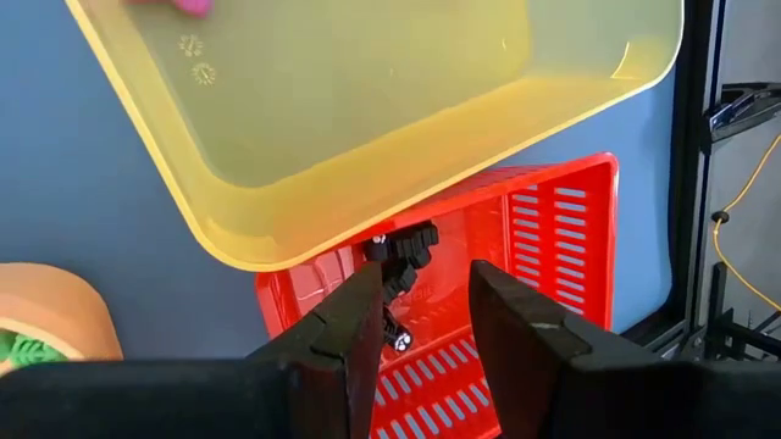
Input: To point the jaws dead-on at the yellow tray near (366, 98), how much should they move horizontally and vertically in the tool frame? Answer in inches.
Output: 0.8 left, then 1.7 up
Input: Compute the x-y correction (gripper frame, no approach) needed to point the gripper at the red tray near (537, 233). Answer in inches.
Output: 2.6 right, then 1.0 down
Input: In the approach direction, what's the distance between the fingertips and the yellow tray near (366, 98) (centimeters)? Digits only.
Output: 8.1
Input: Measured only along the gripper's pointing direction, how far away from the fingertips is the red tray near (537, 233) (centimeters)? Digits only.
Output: 9.6
